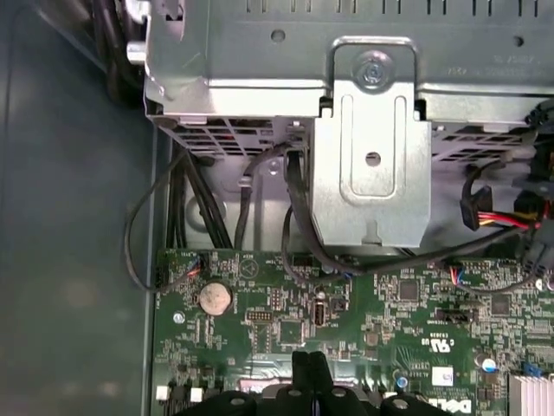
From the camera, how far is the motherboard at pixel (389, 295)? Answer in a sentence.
Its depth is about 0.218 m.
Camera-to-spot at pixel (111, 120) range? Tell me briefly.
Around 0.167 m.
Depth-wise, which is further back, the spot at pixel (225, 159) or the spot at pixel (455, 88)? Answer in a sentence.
The spot at pixel (225, 159) lies farther out.
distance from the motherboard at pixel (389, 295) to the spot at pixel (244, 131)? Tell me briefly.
~0.136 m
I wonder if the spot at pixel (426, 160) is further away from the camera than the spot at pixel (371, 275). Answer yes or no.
no
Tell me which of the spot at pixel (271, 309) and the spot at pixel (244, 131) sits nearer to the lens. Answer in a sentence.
It's the spot at pixel (244, 131).
